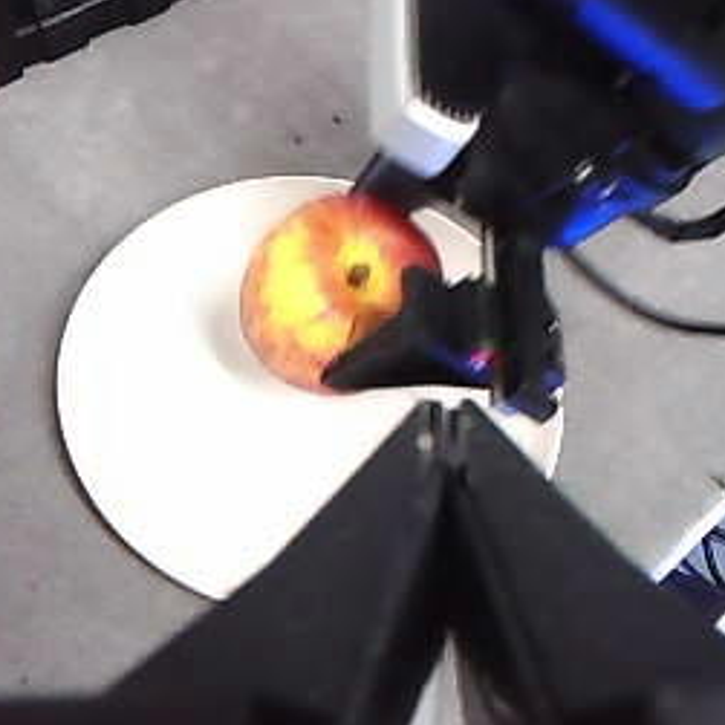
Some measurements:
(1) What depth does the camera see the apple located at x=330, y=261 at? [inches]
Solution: 18.7
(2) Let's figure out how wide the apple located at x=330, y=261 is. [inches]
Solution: 2.9
